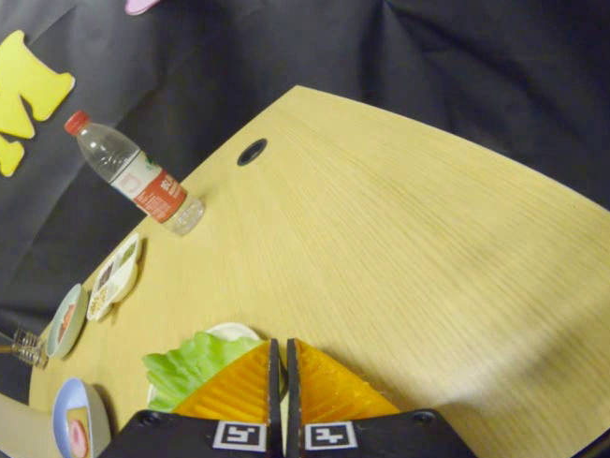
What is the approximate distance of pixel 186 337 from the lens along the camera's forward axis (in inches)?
9.21

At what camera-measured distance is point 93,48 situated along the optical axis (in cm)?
42.7

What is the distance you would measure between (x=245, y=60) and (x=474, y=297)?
0.702 metres

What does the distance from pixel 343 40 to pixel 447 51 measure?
26.2 centimetres

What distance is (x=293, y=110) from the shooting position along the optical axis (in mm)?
457

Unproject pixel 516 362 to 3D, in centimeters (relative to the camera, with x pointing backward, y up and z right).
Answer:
(-9.1, -6.8, 9.0)

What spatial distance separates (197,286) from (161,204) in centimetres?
14.9

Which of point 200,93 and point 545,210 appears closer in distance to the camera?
point 545,210

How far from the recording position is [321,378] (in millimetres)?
108

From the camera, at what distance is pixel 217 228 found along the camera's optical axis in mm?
333

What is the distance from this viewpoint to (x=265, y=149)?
0.404 meters

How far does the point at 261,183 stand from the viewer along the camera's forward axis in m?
0.340

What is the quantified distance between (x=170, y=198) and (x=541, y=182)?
15.11 inches

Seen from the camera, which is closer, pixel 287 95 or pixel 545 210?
pixel 545 210

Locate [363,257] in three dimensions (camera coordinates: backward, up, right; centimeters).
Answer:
(-18.6, -2.0, 3.7)

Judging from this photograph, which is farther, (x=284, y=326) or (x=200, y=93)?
(x=200, y=93)

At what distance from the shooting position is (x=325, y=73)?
652 millimetres

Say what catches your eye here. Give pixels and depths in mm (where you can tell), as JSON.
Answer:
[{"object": "small plate", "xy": [66, 318]}, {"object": "light wooden table", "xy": [437, 258], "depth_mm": 153}, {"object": "water bottle", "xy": [135, 177]}, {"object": "white plate", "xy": [232, 328], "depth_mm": 186}, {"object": "leafy greens", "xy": [194, 367]}, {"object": "blue-rimmed plate", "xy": [76, 422]}]
